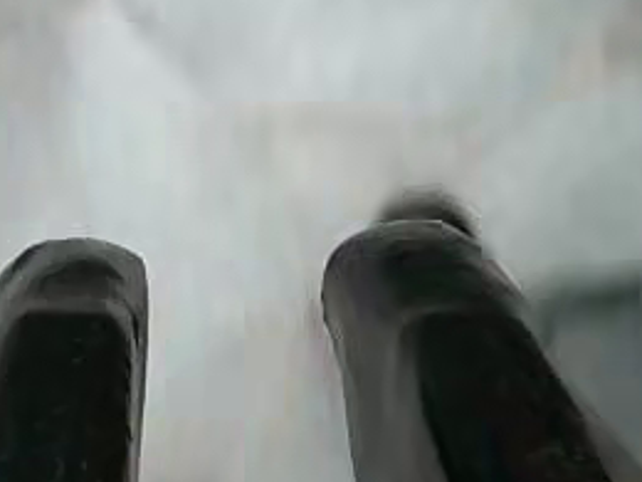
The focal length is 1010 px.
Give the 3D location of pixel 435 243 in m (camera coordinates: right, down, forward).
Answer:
(0.010, 0.000, 0.094)

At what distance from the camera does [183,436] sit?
64.9cm

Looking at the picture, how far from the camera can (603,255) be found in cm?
64.2

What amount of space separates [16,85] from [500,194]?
319 mm

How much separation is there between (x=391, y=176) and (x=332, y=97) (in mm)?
62

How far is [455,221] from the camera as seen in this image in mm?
642

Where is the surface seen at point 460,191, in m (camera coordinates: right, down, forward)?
(0.084, -0.031, 0.643)

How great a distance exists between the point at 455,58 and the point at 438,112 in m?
0.04

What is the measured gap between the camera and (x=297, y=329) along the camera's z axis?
64.6 centimetres

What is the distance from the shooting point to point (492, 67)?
2.104 ft

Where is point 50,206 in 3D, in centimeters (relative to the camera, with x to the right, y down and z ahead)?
(-17.9, -2.3, 64.5)

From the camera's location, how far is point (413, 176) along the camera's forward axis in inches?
25.32

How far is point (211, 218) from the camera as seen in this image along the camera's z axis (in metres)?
0.65

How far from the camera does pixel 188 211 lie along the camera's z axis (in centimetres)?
64.5

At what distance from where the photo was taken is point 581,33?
25.22 inches

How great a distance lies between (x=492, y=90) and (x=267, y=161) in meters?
0.15

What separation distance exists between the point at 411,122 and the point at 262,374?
0.18m
